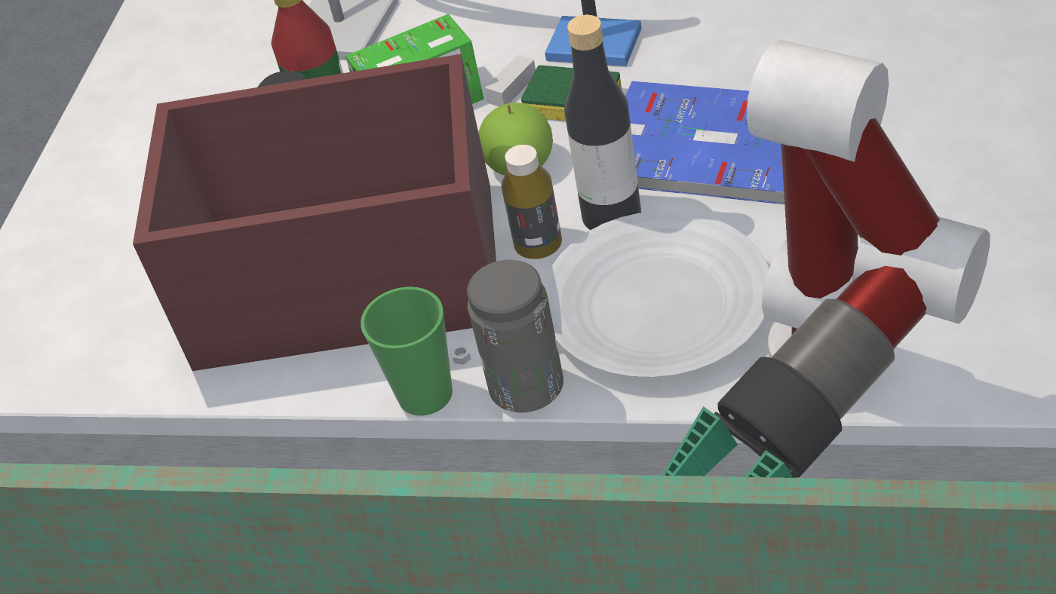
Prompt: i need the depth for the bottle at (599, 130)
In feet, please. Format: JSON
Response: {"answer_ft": 4.5}

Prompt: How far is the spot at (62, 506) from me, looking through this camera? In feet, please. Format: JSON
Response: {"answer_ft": 3.3}

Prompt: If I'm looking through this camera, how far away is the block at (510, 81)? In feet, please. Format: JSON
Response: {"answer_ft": 5.3}

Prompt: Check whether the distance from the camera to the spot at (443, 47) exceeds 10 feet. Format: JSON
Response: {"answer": false}

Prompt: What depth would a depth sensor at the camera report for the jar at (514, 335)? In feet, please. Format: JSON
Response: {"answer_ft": 4.1}

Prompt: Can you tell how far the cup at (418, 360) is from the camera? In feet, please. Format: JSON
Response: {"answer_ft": 4.2}

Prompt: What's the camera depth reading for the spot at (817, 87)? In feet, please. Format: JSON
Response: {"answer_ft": 3.4}

